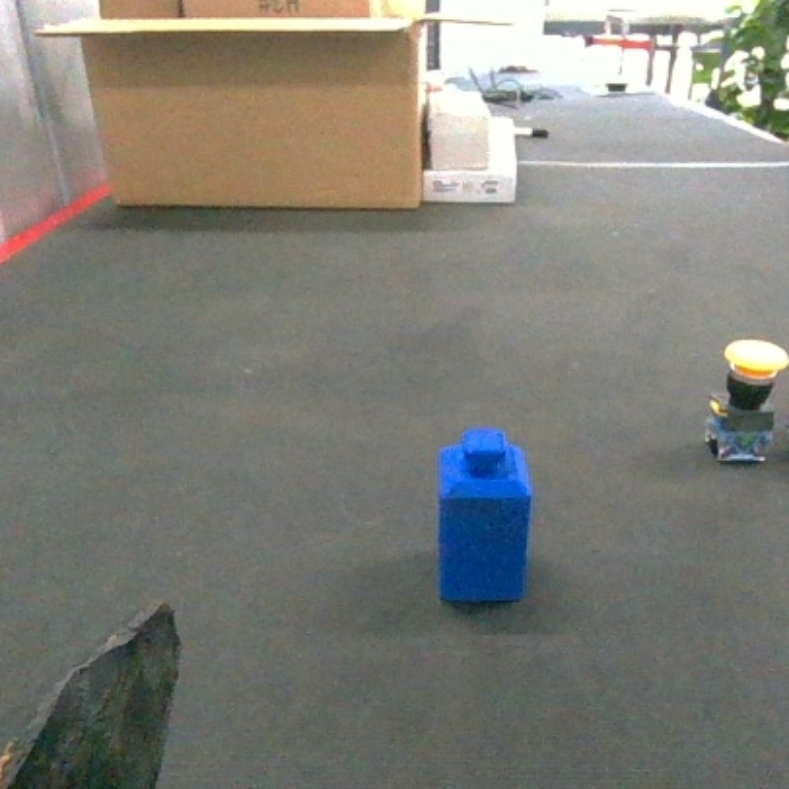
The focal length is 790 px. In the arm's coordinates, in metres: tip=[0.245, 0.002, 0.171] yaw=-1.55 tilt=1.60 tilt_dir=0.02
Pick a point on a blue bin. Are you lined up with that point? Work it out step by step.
Blue bin: at (482, 471)
Going straight down, the gripper lands: below the image
Error right in the image ≈ 0.019 m
Error up in the image ≈ 0.267 m
Image right, in the arm's axes = (cos(yaw), sin(yaw)) = (cos(-1.55), sin(-1.55)) = (0.021, -1.000)
Image up, in the arm's axes = (-sin(yaw), cos(yaw)) = (1.000, 0.021)
Move = error right · image right + error up · image up = 0.019 · (0.021, -1.000) + 0.267 · (1.000, 0.021) = (0.267, -0.013) m
New position = tip + move = (0.245, 0.002) + (0.267, -0.013) = (0.512, -0.011) m
Distance to move = √(0.267² + (-0.013)²) = 0.267 m
Lined up (within 0.02 m)? 0.267 ≥ 0.02, so no
